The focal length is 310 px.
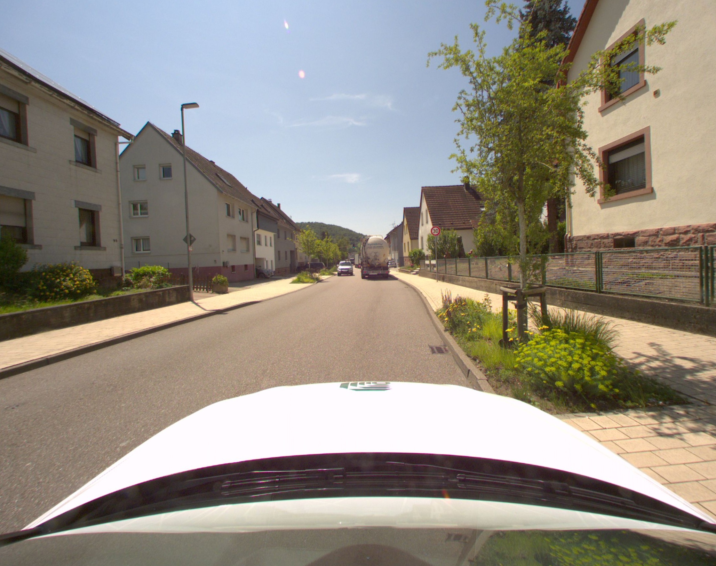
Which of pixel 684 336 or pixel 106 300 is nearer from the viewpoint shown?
pixel 684 336

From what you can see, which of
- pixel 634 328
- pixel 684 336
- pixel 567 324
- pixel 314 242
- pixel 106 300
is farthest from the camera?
pixel 314 242

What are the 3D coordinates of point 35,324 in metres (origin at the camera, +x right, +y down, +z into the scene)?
(-7.15, 0.88, 7.01)

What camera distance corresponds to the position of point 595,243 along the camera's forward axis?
32.9 feet

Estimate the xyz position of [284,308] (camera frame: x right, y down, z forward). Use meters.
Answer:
(-2.48, 0.84, 10.63)

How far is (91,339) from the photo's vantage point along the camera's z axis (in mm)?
6199

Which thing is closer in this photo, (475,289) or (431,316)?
(431,316)

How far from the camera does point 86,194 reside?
11.8 metres

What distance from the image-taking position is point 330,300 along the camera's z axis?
12.4 m

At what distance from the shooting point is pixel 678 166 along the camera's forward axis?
724 centimetres

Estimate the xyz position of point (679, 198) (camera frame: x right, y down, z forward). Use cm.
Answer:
(774, -202, 729)

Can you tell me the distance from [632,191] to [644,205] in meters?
0.51

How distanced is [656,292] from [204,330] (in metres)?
9.30

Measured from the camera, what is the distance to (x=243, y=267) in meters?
27.9

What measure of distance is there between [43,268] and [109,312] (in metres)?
3.75

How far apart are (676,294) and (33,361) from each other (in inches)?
411

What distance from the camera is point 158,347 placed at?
597 centimetres

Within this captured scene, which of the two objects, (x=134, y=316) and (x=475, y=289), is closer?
(x=134, y=316)

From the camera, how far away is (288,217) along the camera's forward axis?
56.3m

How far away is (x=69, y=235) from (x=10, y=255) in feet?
11.7

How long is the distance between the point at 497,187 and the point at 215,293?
15.5 metres

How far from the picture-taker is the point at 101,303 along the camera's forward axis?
28.8 ft

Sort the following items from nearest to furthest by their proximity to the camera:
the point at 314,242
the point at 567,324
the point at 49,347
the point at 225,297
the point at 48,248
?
the point at 567,324 < the point at 49,347 < the point at 48,248 < the point at 225,297 < the point at 314,242
